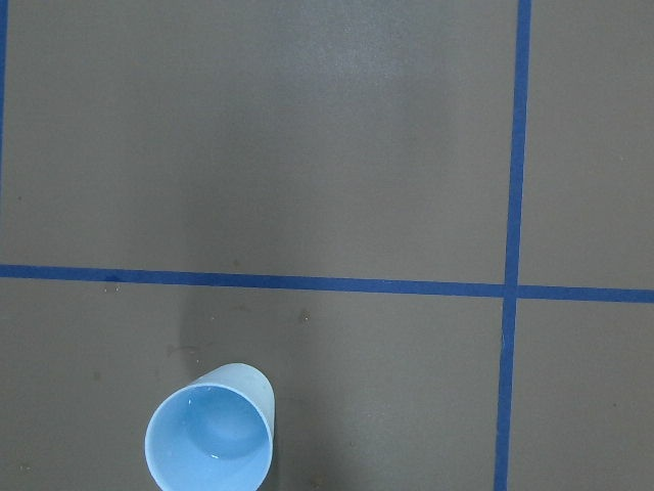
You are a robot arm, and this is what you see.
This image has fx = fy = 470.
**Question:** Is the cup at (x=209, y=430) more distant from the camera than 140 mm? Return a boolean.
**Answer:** True

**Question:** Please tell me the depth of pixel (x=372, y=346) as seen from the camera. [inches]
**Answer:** 14.1 in.

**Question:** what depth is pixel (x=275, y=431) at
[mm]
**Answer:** 362 mm.

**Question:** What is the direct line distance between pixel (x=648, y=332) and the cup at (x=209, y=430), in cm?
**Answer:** 33.5 cm.

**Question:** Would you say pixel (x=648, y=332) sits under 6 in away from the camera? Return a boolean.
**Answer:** False

